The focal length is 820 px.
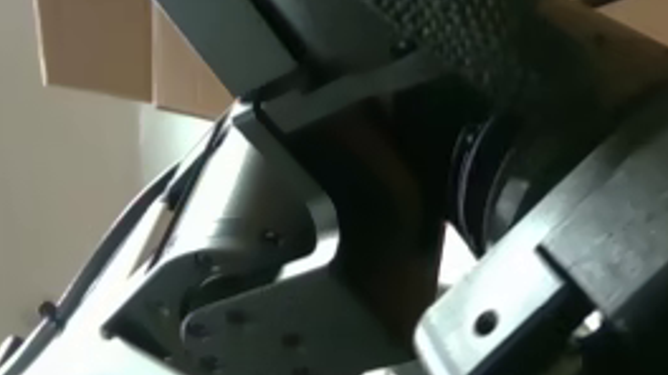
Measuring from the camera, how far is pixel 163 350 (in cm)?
21.7

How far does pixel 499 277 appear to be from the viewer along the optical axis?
8.6 cm

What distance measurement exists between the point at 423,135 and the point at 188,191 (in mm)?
64

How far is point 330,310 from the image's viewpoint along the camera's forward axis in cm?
17.4

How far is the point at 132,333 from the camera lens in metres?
0.216

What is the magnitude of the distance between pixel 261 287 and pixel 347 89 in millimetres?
49

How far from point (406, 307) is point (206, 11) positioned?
7.5 cm

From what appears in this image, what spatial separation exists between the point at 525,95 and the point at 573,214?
53 mm

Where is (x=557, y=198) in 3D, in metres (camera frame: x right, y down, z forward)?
(0.024, 0.001, 0.087)

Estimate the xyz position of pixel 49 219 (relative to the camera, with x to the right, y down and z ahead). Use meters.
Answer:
(-0.979, 0.110, 2.889)

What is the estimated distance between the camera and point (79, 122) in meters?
2.650

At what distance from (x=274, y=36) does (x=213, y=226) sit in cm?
5.0

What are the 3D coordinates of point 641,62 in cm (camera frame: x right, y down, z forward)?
(5.1, -2.1, 13.3)

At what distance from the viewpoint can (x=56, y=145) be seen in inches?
106.55

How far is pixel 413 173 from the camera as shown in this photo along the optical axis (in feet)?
0.617

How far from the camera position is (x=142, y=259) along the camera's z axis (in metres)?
0.215

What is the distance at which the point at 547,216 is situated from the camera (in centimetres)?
8.6
